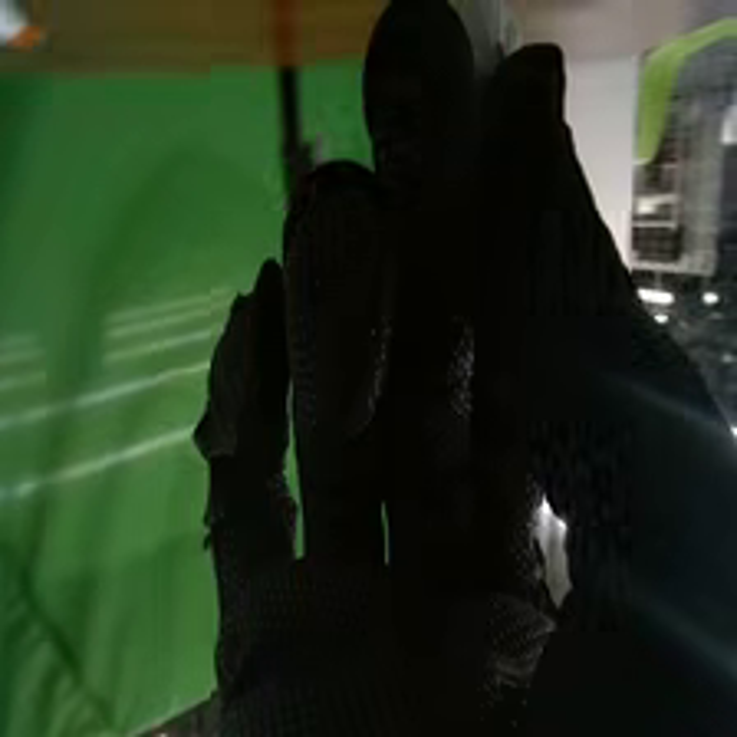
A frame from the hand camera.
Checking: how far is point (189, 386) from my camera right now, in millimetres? 1151 millimetres
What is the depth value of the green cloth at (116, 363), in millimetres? 1052 millimetres
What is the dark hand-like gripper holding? Can't tell; it's too dark
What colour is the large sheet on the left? Green
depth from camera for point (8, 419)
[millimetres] 952 millimetres
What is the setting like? It looks like an indoor space with a shiny, wrinkled backdrop or sheet on one side and a blurry, cluttered area on the other.
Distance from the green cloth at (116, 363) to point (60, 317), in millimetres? 141 millimetres
